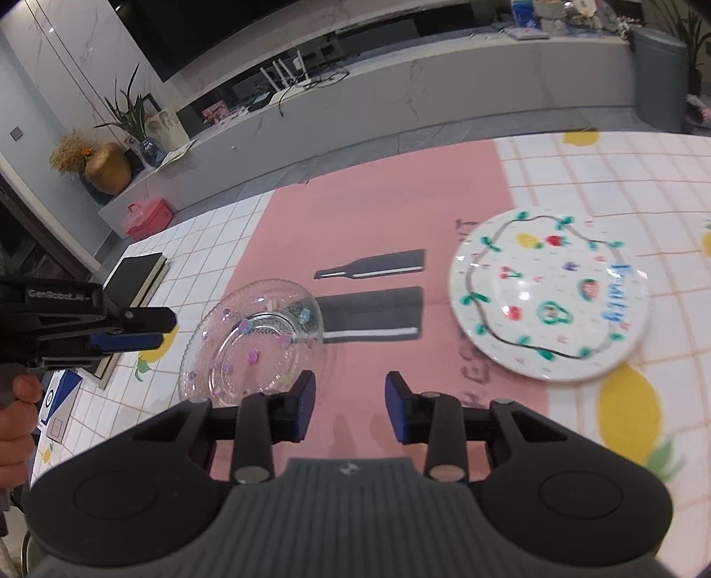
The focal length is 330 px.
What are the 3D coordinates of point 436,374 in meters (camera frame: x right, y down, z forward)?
(0.055, 0.048, 0.204)

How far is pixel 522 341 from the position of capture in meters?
0.185

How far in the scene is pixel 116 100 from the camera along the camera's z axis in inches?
50.85

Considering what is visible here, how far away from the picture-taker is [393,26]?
3.537 feet

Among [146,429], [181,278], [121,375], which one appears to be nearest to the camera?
[146,429]

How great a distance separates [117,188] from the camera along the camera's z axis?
1680 mm

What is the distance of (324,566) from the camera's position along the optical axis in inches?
1.38

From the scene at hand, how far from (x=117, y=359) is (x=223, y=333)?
208mm

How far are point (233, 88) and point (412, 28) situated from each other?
0.922 meters

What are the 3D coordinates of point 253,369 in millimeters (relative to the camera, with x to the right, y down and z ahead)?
(-81, 58, 264)

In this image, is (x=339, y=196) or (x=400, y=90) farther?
(x=400, y=90)

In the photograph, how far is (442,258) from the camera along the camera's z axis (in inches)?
10.10

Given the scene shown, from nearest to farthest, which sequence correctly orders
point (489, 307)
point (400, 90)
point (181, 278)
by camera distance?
1. point (489, 307)
2. point (181, 278)
3. point (400, 90)

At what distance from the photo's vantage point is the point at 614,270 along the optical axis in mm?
180

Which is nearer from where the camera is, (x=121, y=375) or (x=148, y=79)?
(x=121, y=375)

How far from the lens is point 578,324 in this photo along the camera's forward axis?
17.5cm

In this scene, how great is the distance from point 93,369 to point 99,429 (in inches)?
3.19

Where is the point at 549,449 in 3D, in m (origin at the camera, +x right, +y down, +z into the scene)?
(0.043, 0.033, 0.058)

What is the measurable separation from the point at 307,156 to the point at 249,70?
1.830 ft

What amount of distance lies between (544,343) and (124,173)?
231.3 cm

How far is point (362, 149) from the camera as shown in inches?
50.68

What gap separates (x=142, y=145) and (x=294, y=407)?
197.9 cm

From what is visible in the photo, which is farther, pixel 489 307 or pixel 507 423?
pixel 489 307
